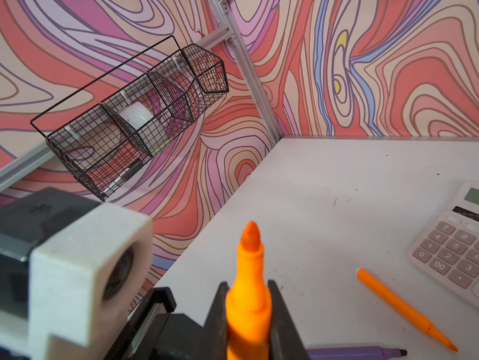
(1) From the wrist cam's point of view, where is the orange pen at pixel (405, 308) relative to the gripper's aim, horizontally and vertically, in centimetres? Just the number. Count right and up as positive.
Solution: (20.8, -18.3)
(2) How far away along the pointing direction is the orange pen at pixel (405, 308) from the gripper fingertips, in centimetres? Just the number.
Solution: 10.7
